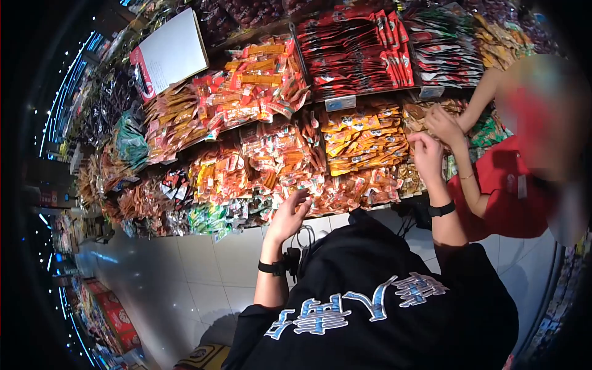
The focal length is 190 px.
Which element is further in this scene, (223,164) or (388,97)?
(223,164)

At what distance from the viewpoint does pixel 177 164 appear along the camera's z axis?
2.320 feet

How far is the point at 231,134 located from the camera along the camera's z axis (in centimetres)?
65.0

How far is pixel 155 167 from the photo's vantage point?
706 millimetres

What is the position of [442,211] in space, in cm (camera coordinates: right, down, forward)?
(29.6, 6.2, 34.1)

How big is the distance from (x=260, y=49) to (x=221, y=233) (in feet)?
3.064

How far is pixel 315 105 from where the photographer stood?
23.27 inches

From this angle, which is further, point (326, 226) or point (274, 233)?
point (326, 226)

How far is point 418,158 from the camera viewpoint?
36.4 centimetres

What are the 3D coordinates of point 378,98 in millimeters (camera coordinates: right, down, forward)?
(237, -292, 569)

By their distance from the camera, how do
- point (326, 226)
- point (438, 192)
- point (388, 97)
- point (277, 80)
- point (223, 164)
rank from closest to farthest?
point (438, 192) < point (277, 80) < point (388, 97) < point (223, 164) < point (326, 226)

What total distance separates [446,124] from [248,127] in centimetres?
64.0

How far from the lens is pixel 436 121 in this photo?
403mm

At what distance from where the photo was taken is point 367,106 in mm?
582

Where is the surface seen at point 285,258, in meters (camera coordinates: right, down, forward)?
(-0.054, 0.174, 0.417)

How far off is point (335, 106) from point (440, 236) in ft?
1.357

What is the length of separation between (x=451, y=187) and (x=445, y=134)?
1.468ft

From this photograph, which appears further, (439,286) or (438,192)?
(438,192)

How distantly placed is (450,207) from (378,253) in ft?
0.667

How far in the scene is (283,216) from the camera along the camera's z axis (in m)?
0.415

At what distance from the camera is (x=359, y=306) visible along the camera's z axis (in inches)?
8.37

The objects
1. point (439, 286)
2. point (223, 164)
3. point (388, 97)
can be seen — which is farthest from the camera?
point (223, 164)

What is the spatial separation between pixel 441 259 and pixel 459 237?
0.066m
